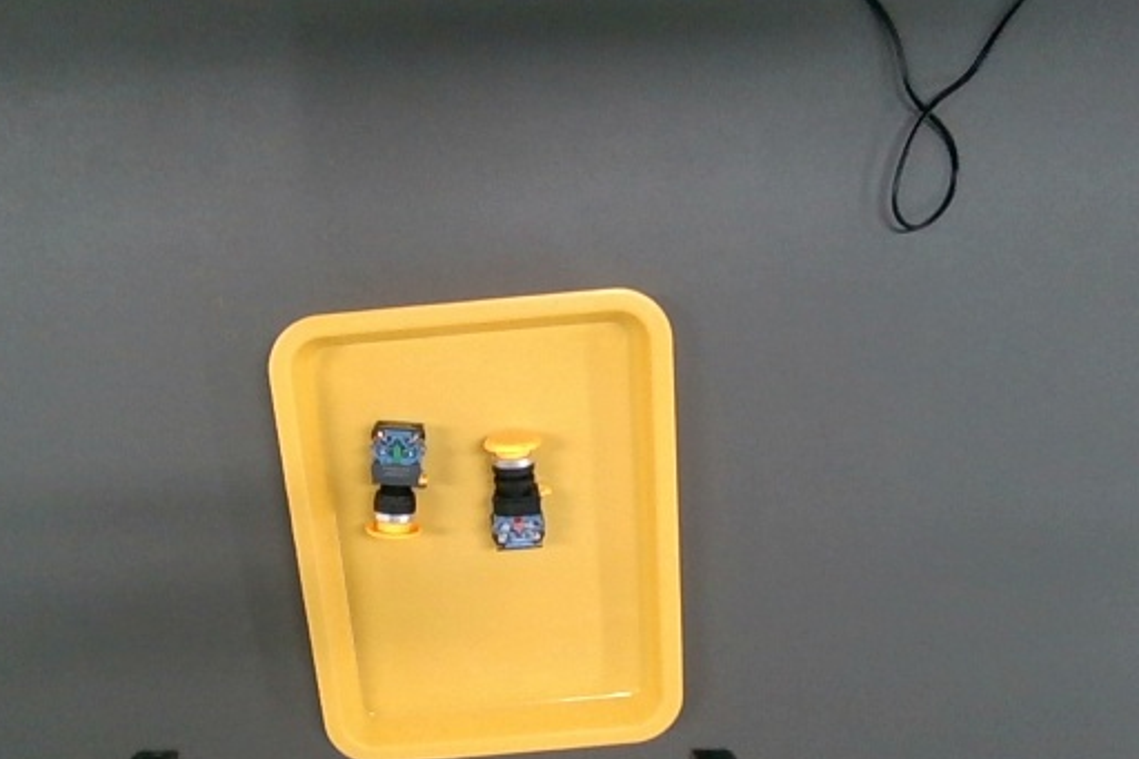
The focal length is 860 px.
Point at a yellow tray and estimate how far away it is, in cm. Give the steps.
Position in the image: (492, 675)
Edge pixels: (294, 545), (680, 511)
Size in the image = √((680 - 294)² + (545 - 511)²) = 387 px
True size ≈ 26.9 cm
Depth = focal length · true size / size in the image = 860 · 26.9 / 387 = 59.8 cm
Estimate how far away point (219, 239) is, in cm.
57.6
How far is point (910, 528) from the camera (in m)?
0.630
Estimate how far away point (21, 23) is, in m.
0.541
